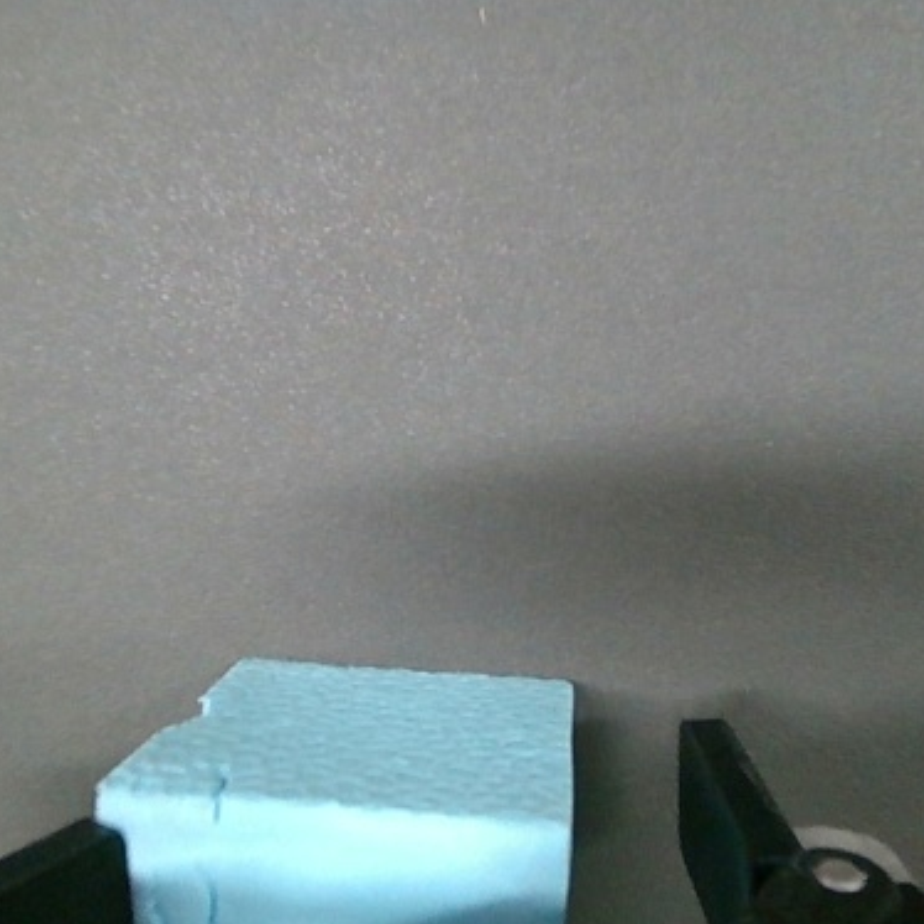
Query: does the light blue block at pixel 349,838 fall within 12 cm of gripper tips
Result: yes
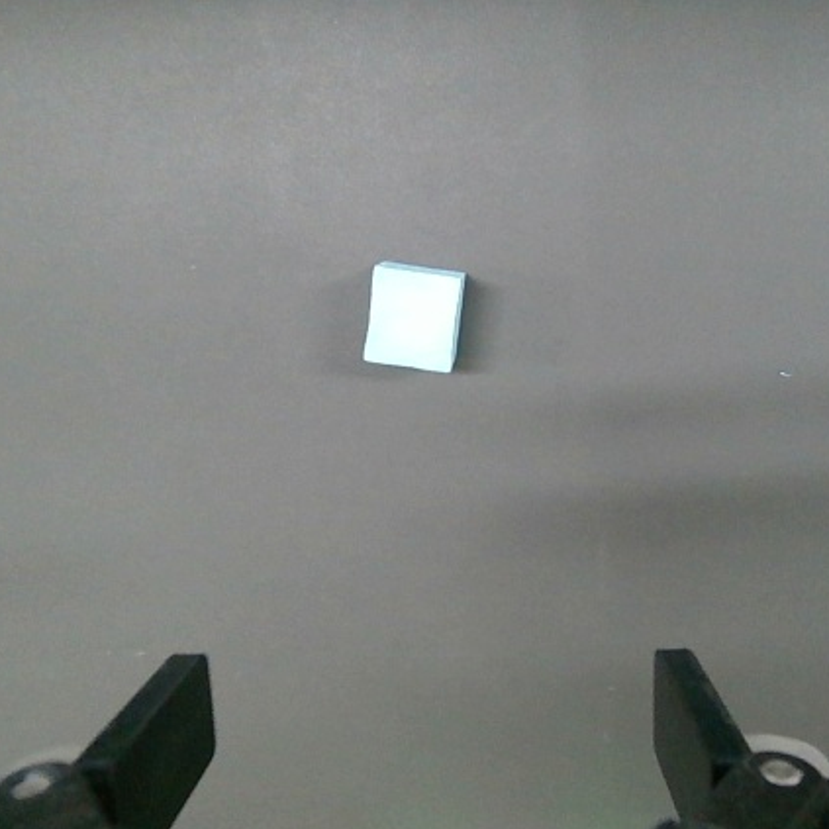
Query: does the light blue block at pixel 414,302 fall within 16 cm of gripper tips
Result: no
